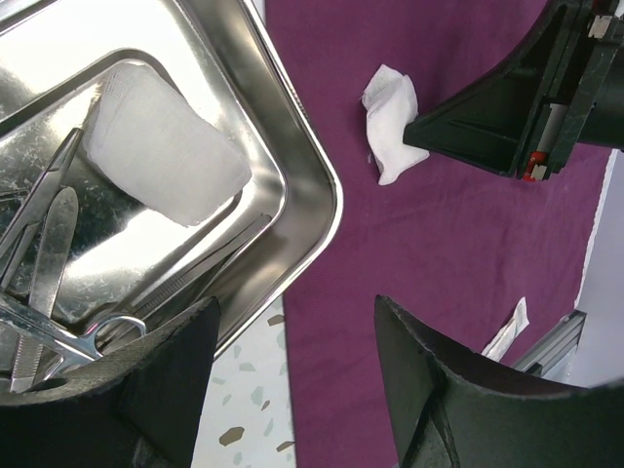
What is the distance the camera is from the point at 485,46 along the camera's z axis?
316 mm

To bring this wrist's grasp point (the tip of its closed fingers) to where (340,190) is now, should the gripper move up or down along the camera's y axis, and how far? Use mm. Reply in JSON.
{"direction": "up", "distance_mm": 49}

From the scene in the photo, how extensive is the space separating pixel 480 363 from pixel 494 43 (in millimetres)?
331

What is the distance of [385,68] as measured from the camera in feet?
0.84

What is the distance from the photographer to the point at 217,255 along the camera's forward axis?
0.717ft

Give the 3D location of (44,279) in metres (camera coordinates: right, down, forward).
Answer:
(-0.120, 0.018, 0.165)

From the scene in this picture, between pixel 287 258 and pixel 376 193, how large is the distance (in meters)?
0.11

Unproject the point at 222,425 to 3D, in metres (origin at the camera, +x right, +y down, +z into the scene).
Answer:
(-0.066, 0.129, 0.259)

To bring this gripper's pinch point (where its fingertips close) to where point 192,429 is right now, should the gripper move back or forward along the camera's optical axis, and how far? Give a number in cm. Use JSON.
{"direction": "back", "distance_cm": 3.5}

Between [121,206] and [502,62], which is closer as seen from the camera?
[121,206]

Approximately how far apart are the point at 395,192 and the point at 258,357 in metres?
0.16

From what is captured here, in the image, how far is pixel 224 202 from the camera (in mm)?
195

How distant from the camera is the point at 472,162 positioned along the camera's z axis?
0.836 feet

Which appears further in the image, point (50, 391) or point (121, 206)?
point (121, 206)

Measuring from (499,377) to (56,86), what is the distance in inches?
7.29

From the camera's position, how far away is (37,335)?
6.51 inches

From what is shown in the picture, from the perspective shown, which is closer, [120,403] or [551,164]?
[120,403]

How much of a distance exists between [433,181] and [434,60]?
9.5cm

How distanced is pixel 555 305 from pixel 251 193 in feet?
2.01

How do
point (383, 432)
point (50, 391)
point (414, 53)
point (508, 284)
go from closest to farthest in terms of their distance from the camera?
point (50, 391)
point (414, 53)
point (383, 432)
point (508, 284)

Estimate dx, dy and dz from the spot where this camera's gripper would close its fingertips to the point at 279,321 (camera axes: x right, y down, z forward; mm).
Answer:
(-19, 34, 116)

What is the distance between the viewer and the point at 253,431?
0.913 ft

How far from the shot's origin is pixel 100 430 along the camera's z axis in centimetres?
6.4

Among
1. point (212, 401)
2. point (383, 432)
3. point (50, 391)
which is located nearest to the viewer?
point (50, 391)

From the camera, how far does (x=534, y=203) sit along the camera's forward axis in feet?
1.51

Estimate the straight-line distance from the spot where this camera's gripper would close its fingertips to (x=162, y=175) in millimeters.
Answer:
82

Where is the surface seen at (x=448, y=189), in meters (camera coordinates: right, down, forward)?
(0.117, -0.043, 0.342)
